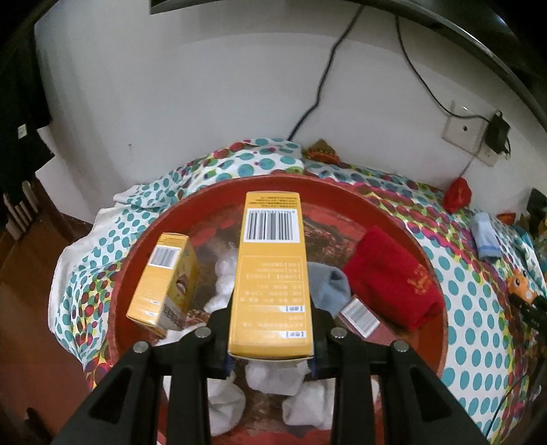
Please work out how wide the yellow box near (x=270, y=323) is. Measure in m. Format: JSON
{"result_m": 0.029}
How far is the red bag near (x=384, y=275) to the yellow box near (x=270, y=323) (m)? Format: JSON
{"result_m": 0.149}
checking depth order, the red bag near (x=384, y=275) or the yellow box near (x=270, y=323) nearer the camera? Format: JSON
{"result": "yellow box"}
